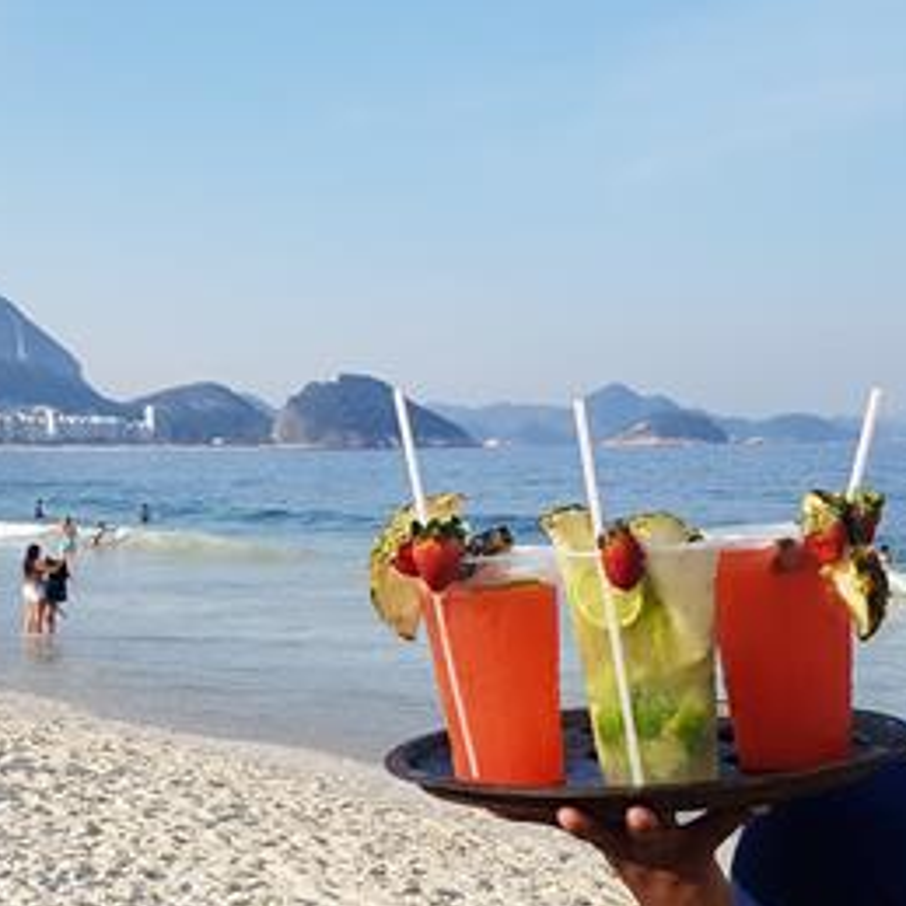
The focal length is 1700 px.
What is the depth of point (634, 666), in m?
1.318
